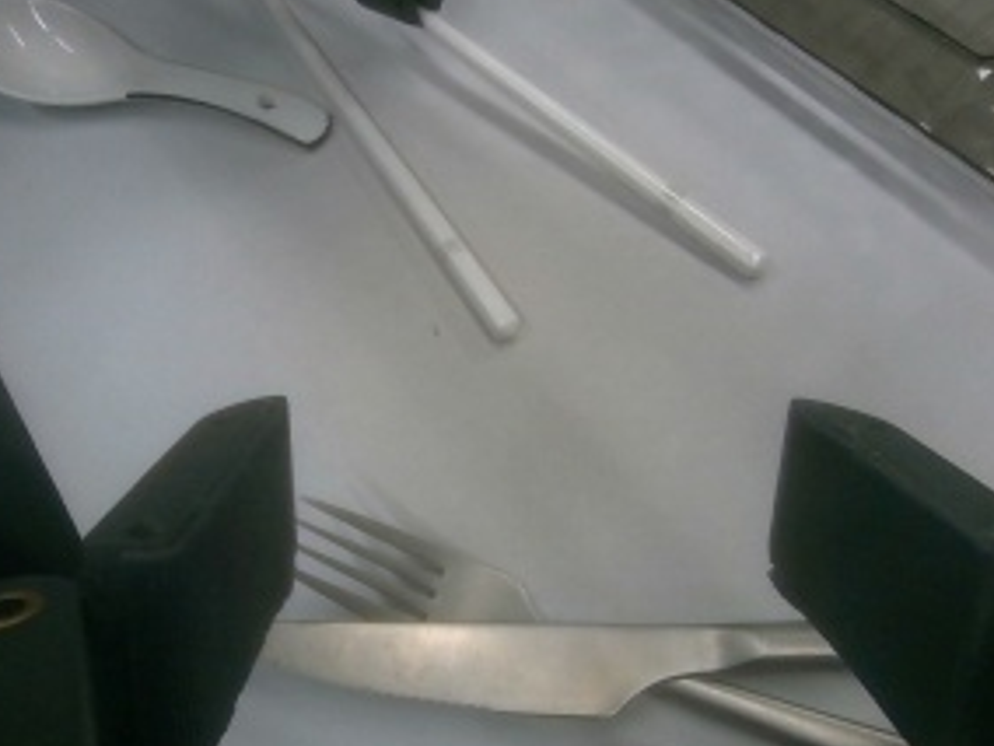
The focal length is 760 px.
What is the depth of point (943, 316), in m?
0.208
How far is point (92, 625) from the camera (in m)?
0.063
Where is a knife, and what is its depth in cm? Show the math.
Position in the image: (554, 670)
Edge pixels: (549, 628), (549, 712)
Size in the image = 712 - 628 = 84 px
Real size ≈ 1.8 cm
Depth = focal length × real size / size in the image = 760 × 1.8 / 84 = 16.3 cm
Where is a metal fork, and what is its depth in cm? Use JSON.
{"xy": [425, 583], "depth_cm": 18.5}
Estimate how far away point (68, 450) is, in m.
0.214
